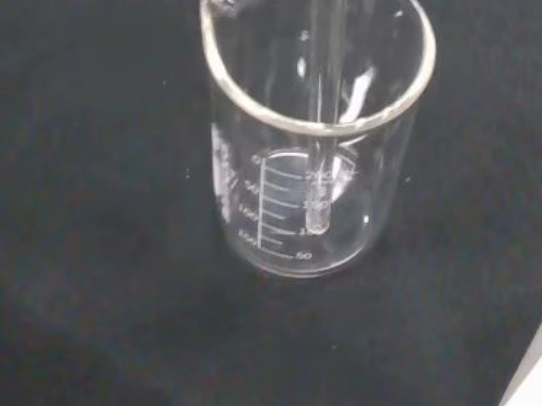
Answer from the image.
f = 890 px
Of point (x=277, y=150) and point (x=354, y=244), point (x=354, y=244) is lower.
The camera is 29.1 centimeters above the work surface.
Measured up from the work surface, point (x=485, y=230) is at 0.0 centimeters.
